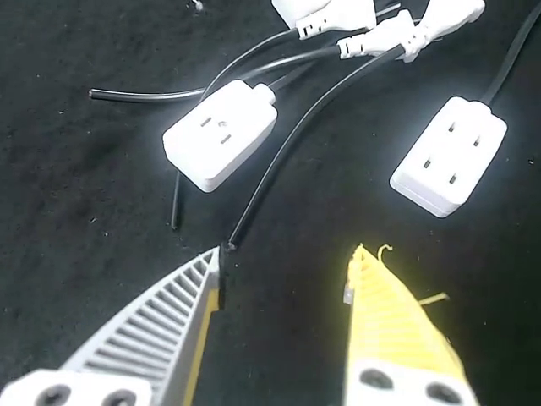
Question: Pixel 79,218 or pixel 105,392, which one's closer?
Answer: Pixel 105,392.

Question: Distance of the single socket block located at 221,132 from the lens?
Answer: 16.9 cm.

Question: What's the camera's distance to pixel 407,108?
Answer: 18.9 cm.

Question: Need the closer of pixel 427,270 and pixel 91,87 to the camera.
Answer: Pixel 427,270.

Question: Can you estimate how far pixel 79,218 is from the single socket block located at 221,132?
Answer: 8.1 cm.

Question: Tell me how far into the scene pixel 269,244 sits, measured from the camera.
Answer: 17.4 cm.

